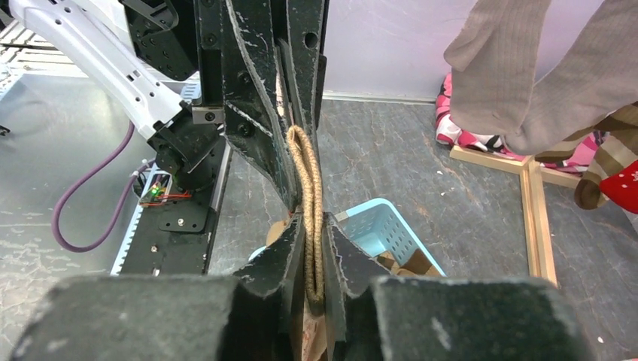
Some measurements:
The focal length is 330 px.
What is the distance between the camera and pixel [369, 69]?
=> 73.1 cm
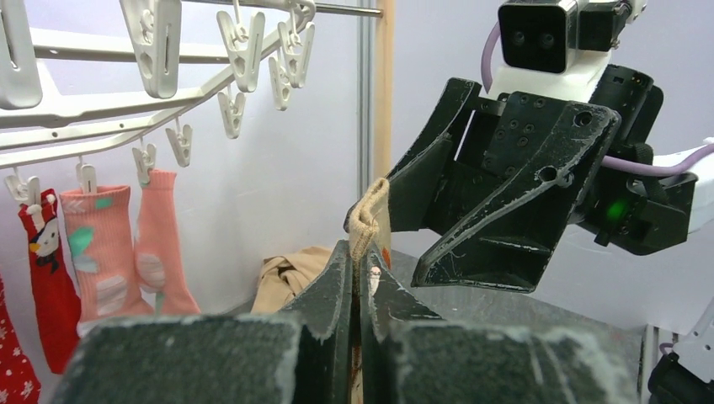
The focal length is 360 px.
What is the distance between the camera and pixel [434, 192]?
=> 23.4 cm
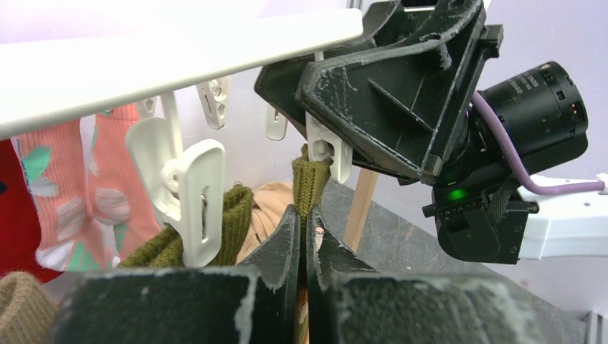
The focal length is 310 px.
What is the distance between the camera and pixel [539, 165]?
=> 22.1 cm
